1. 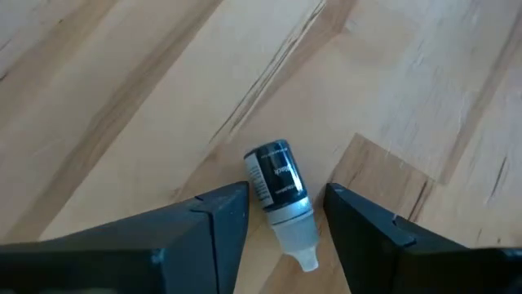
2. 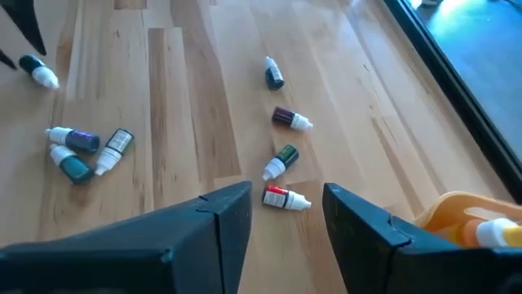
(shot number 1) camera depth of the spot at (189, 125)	11 centimeters
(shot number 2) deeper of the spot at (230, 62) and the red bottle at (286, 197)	the spot at (230, 62)
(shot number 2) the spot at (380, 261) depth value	6 centimeters
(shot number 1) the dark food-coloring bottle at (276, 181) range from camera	9 centimeters
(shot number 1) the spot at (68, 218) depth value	10 centimeters
